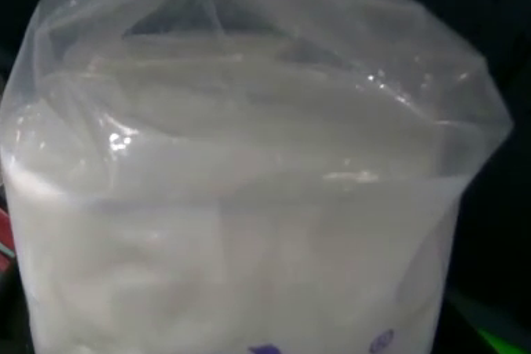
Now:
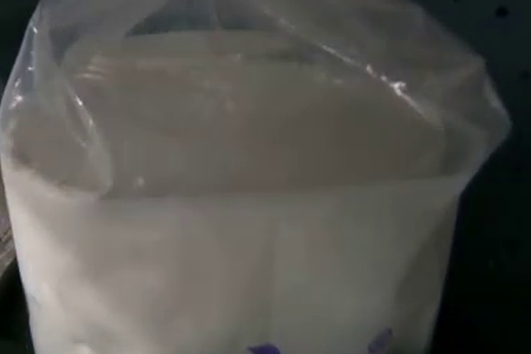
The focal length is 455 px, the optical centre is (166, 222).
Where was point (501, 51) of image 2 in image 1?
out of view
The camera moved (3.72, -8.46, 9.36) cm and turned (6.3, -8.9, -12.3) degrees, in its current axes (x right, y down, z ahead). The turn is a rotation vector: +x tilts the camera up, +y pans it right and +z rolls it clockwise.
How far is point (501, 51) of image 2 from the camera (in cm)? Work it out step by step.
In image 1: out of view, so can't triangulate
Depth ≈ 21.6 cm
